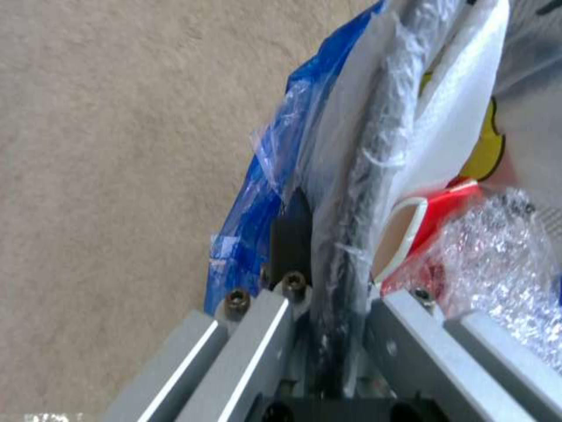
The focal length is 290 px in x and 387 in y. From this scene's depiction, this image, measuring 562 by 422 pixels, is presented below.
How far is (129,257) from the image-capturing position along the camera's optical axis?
35.8 centimetres

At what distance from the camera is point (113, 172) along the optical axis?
0.364m

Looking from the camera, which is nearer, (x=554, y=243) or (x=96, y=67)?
(x=554, y=243)

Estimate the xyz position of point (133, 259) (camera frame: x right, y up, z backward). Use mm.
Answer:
(-186, -48, -359)

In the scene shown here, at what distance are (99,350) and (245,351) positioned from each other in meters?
0.345

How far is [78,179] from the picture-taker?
13.70 inches

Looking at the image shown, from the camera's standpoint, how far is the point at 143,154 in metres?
0.382

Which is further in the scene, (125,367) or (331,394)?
(125,367)

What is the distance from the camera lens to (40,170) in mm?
334

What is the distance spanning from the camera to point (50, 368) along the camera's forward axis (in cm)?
31.1

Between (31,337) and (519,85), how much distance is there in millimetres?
459

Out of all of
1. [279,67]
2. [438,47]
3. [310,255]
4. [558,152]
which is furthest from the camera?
[279,67]

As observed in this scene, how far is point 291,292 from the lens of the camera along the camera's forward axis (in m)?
0.095

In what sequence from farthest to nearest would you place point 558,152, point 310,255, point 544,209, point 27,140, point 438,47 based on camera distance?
point 27,140, point 544,209, point 558,152, point 310,255, point 438,47

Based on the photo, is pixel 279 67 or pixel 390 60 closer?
pixel 390 60

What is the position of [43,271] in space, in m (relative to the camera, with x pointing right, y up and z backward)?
(-0.270, -0.053, -0.322)

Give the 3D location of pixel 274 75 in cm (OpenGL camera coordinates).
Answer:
(-0.9, 17.0, -48.4)

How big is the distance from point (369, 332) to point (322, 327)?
0.017 metres

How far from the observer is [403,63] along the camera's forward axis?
8.0 cm

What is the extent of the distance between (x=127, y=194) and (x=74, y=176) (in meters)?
0.061

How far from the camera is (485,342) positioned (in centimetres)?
7.1

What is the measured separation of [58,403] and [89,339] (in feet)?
0.178

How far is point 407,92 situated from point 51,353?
1.310 ft
